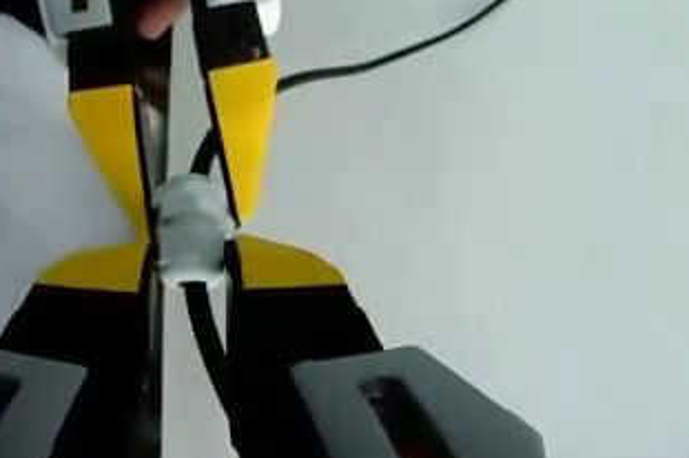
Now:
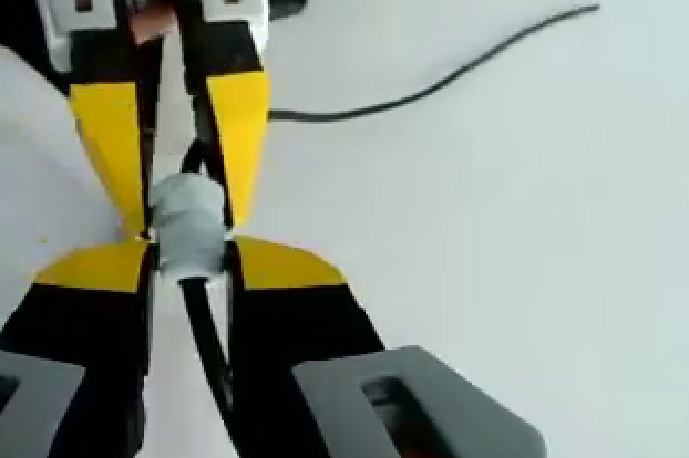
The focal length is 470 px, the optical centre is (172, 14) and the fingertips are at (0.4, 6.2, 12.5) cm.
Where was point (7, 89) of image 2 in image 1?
[12, 57]
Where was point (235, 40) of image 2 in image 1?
[240, 26]
